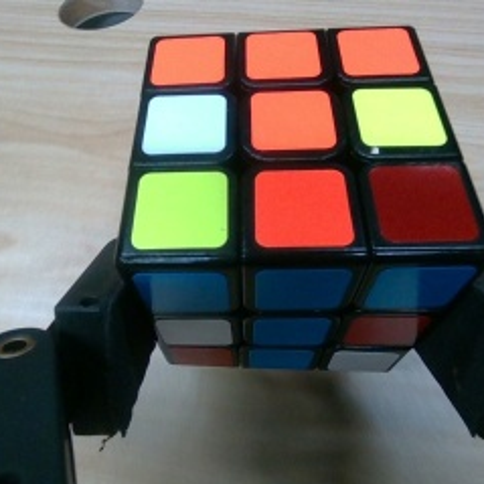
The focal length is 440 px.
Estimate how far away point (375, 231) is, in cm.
6.2
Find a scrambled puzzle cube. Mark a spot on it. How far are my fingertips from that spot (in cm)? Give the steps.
Where the fingertips would meet: at (273, 268), depth ≈ 11.2 cm
Scrambled puzzle cube: at (296, 171), depth ≈ 6.8 cm
Forward = object depth - fingertip depth = 6.8 - 11.2 = -4.4 cm
Right of the fingertips ≈ 0.0 cm
Down from the fingertips ≈ -1.8 cm
Straight-line distance = sqrt(forward^2 + right^2 + down^2) = sqrt((-4.4)^2 + 0.0^2 + (-1.8)^2) = 4.8 cm
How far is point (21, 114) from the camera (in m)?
0.21
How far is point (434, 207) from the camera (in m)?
0.06
